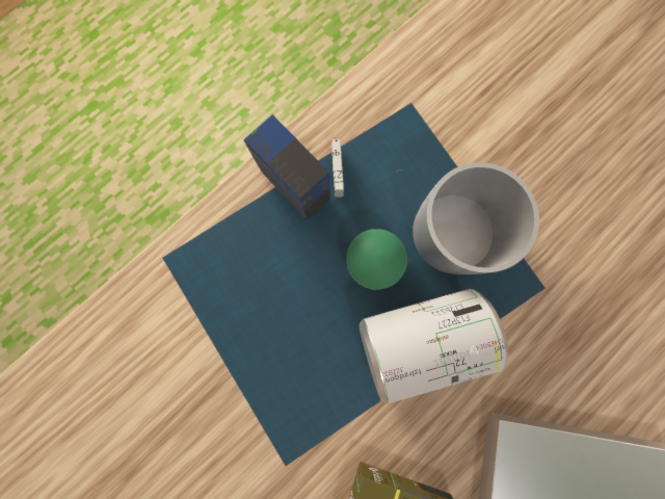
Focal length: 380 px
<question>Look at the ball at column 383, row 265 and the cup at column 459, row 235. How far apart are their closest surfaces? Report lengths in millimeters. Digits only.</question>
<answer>15</answer>
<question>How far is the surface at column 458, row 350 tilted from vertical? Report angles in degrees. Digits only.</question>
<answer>83</answer>
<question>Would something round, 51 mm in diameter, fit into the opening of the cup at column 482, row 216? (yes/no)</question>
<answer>yes</answer>
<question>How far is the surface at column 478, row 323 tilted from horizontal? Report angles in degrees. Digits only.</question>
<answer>18</answer>
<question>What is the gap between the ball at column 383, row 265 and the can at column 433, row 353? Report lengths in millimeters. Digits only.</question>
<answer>21</answer>
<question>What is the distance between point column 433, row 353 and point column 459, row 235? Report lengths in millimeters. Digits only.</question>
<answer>137</answer>
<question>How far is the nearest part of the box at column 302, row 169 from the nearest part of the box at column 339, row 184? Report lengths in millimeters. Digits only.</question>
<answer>5</answer>
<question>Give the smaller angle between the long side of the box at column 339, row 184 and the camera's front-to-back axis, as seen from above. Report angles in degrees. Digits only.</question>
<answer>3</answer>
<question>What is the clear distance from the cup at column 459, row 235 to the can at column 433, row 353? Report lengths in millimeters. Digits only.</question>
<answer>13</answer>
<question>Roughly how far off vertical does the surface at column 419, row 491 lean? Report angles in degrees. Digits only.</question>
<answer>0</answer>
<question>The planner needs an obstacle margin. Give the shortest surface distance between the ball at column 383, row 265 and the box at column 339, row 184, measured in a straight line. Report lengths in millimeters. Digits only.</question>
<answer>47</answer>
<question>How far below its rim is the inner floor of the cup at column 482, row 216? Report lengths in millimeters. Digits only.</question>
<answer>72</answer>
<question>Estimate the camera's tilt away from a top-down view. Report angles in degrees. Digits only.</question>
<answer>8</answer>
